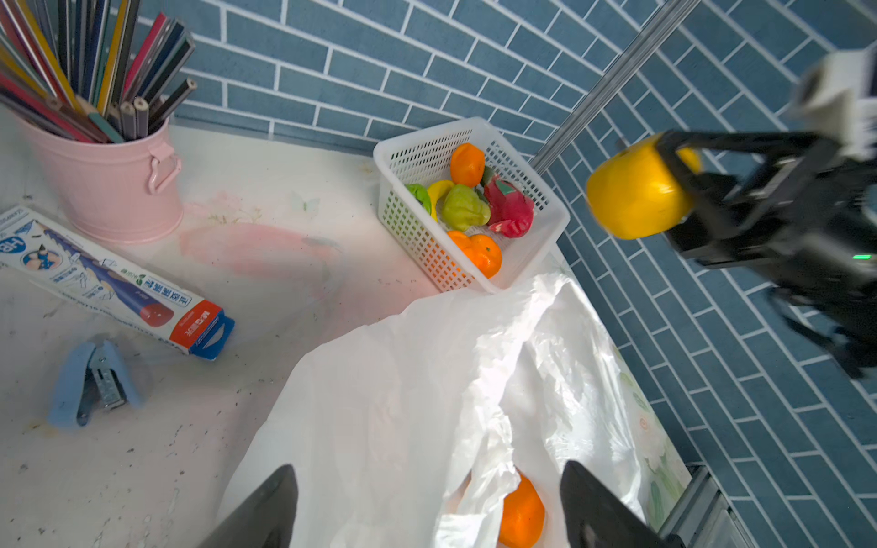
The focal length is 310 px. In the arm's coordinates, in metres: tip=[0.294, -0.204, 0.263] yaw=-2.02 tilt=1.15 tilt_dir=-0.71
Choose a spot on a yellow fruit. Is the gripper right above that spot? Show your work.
Yellow fruit: pixel (636, 190)
Spot straight below the gripper: (288, 504)
Offset right in the image: about 0.158 m
Offset up in the image: about 0.179 m
Image right, in the arm's axes = (cos(yaw), sin(yaw)) = (cos(-2.02), sin(-2.02)) = (-0.434, -0.901)
Image up, in the arm's axes = (-sin(yaw), cos(yaw)) = (0.901, -0.434)
Move = offset right * image right + offset up * image up = 0.158 * (-0.434, -0.901) + 0.179 * (0.901, -0.434) = (0.093, -0.220) m
Goal = tip + move = (0.294, -0.204) + (0.093, -0.220) = (0.387, -0.424) m
Length of the move = sqrt(0.093^2 + (-0.220)^2) = 0.239 m
Lined up (within 0.02 m)? 0.239 >= 0.02, so no
